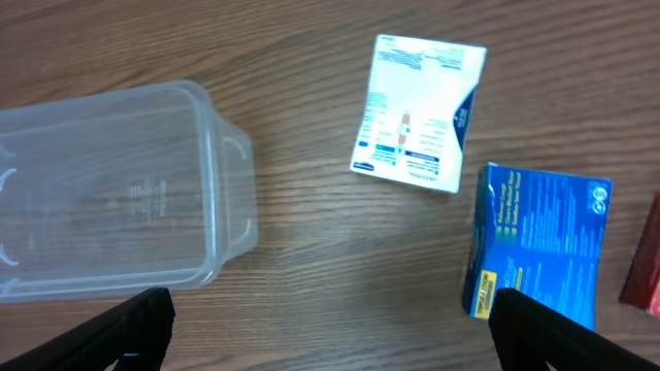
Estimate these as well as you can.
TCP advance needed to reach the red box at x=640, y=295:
0.109 m.
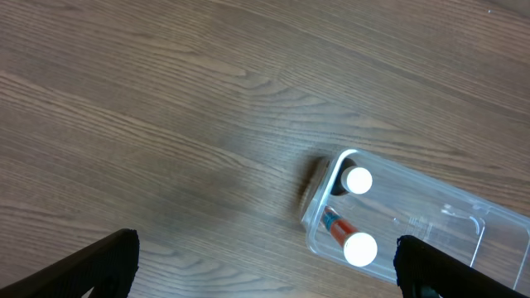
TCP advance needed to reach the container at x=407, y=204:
0.272 m.
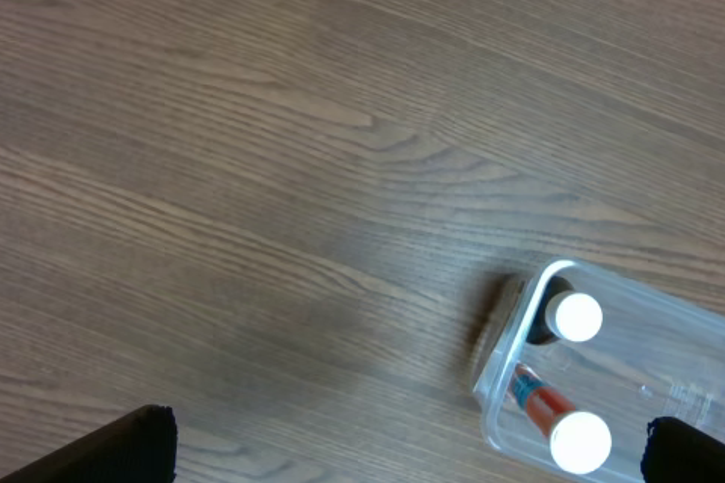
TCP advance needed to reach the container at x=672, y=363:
0.271 m.
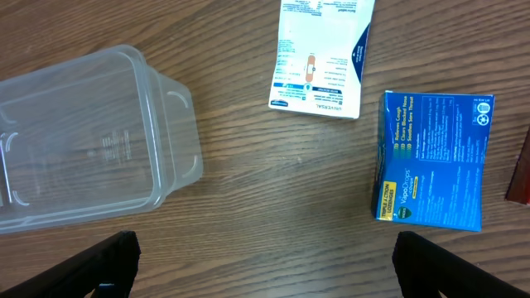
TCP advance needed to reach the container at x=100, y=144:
0.233 m.
